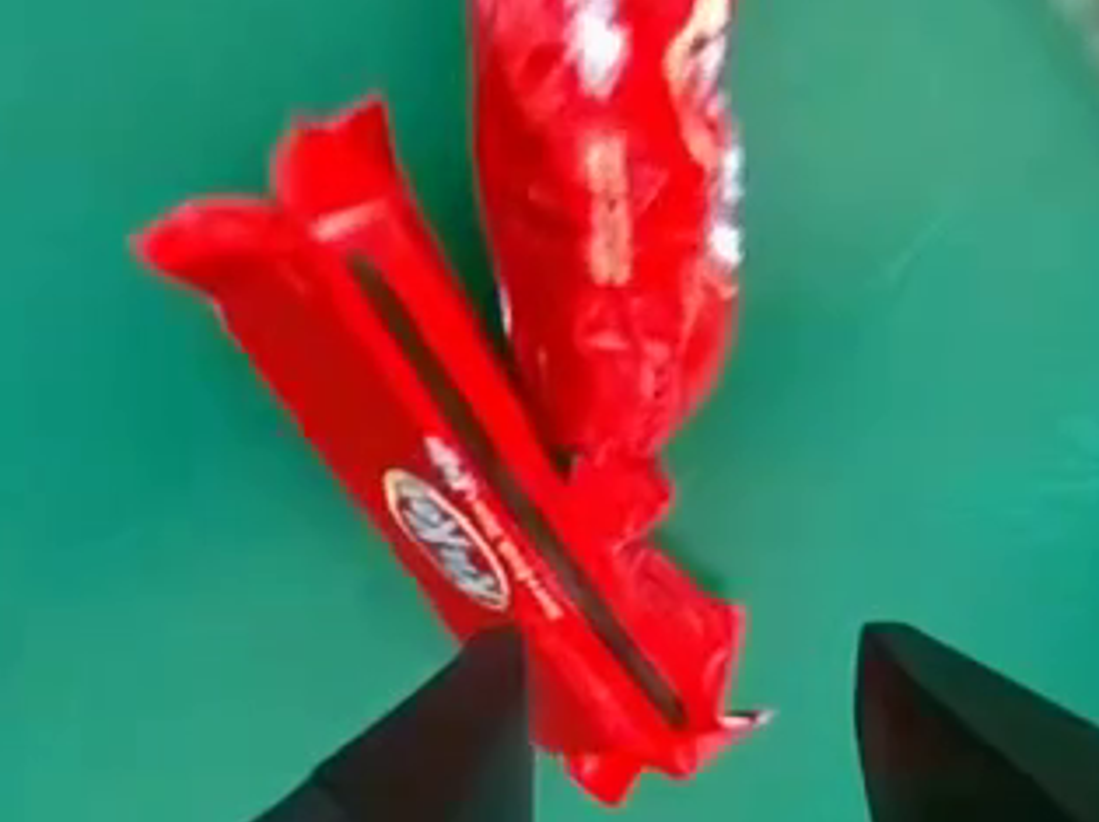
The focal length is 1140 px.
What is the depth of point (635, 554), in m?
0.134
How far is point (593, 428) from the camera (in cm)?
12.0
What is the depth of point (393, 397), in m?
0.122
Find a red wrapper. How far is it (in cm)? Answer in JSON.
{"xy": [316, 267], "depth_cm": 11.8}
